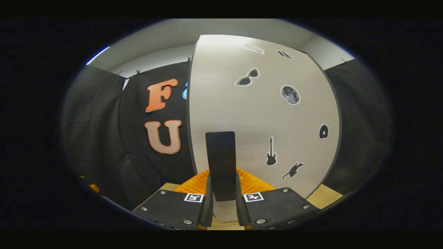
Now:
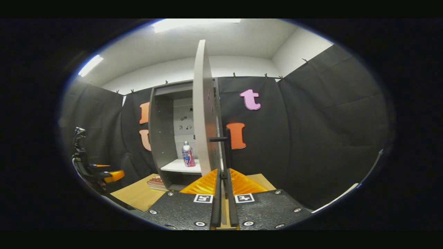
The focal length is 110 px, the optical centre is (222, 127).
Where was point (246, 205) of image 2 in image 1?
on the gripper
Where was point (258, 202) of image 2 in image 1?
on the gripper
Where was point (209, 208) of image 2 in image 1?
on the gripper
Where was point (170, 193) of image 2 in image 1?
on the gripper
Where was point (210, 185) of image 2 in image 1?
on the gripper
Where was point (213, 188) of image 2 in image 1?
on the gripper
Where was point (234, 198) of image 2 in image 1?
on the gripper
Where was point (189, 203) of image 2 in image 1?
on the gripper
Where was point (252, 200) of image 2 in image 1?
on the gripper
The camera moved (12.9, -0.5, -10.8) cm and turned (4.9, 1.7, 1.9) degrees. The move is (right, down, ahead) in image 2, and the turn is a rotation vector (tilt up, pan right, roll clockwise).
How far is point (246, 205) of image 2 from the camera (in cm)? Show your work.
In image 1: it moves with the camera, so can't triangulate
Estimated depth ~ 5.2 cm
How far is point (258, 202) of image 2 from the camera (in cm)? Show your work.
In image 1: it moves with the camera, so can't triangulate
Estimated depth ~ 5.5 cm
